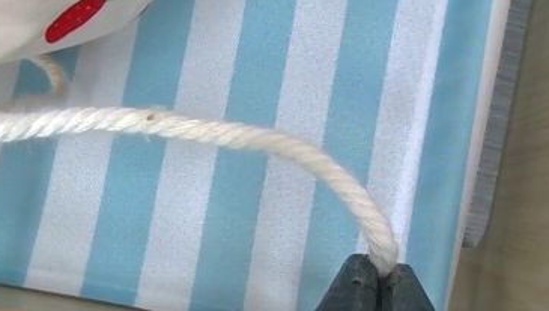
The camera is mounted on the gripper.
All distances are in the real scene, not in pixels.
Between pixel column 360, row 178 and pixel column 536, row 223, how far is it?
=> About 70 millimetres, straight-line.
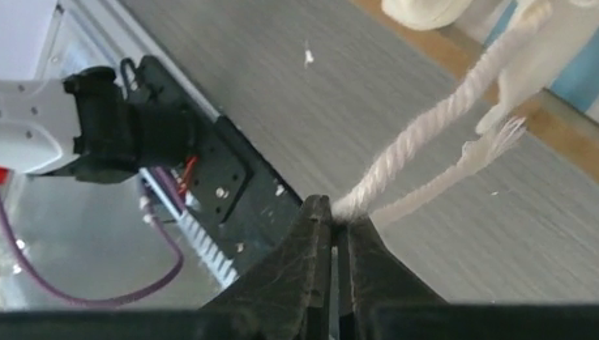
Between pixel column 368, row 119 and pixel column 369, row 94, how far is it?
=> About 19 millimetres, straight-line.
